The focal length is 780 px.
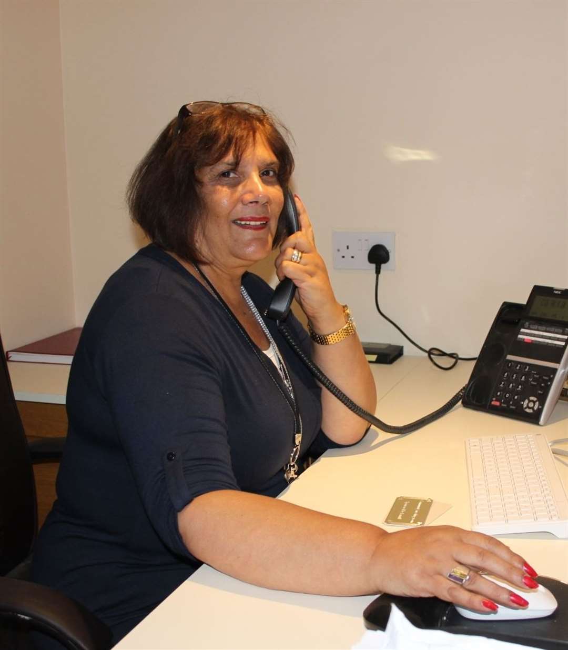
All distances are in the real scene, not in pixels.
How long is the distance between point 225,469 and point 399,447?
1.69ft

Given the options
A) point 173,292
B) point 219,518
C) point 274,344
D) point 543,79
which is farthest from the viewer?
point 543,79

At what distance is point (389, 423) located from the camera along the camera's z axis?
5.07 ft

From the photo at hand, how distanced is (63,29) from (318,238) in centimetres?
96

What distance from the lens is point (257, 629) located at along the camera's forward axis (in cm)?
84

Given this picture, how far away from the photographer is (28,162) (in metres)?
2.16

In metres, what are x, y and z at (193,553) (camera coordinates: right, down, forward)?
(-0.11, 0.28, 0.96)

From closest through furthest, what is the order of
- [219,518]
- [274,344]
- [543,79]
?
1. [219,518]
2. [274,344]
3. [543,79]

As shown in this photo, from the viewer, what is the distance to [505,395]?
5.21ft

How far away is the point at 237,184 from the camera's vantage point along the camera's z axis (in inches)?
53.2

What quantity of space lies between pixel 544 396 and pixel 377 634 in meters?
0.89

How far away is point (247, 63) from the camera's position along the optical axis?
6.96 ft

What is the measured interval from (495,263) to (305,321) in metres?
0.55

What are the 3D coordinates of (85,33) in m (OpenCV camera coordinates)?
(-0.57, -0.84, 2.24)

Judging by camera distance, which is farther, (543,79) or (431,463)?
(543,79)

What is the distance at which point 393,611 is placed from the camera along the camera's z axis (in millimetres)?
778

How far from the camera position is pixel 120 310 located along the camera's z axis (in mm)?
1104

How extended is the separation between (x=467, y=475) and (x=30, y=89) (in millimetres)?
1608

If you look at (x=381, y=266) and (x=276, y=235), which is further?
(x=381, y=266)

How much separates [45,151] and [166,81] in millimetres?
401

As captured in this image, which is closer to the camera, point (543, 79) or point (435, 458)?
point (435, 458)

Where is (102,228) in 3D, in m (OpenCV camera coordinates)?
(-0.54, -0.29, 2.34)

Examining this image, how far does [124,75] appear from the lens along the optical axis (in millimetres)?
2234
